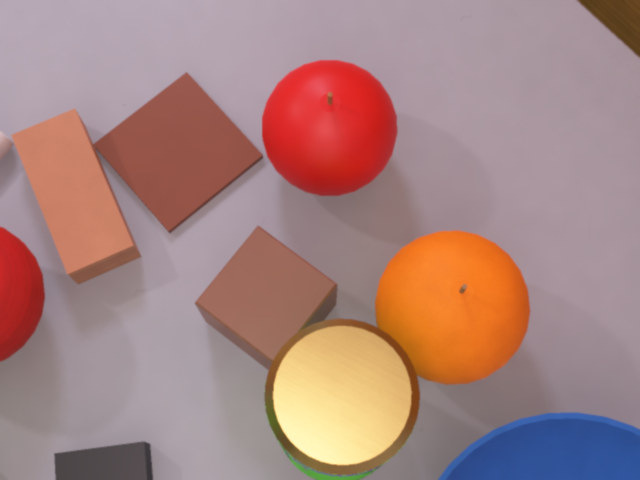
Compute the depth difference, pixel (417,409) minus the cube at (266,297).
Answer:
Approximately -8.2 centimetres.
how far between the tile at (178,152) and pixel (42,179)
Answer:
Roughly 7.8 centimetres.
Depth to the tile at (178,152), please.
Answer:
Maybe 55.7 centimetres.
